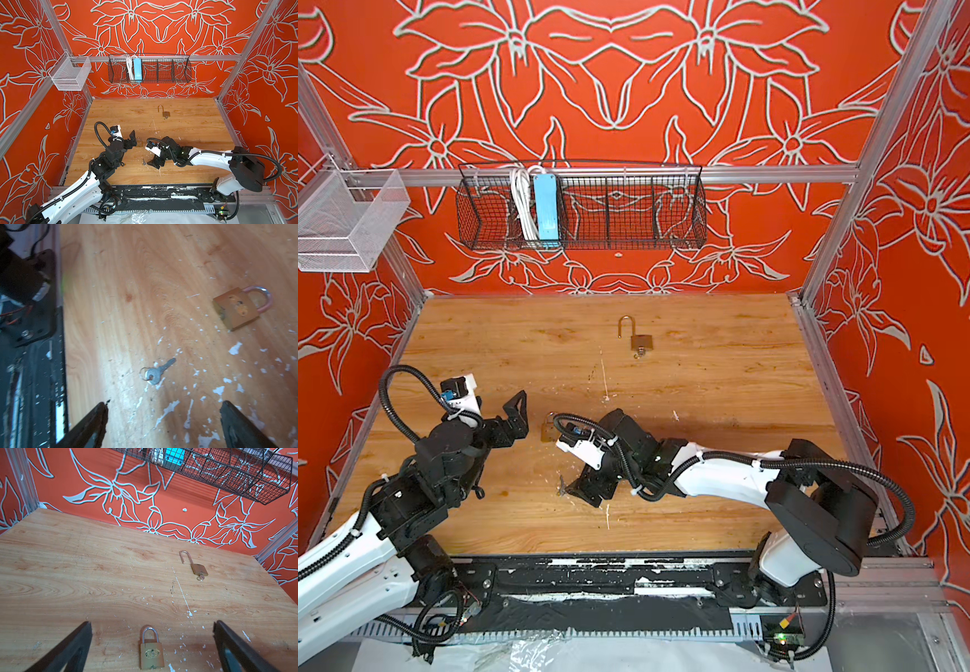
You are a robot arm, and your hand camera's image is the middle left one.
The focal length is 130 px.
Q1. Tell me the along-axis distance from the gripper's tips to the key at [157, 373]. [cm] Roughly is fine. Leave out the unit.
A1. 7

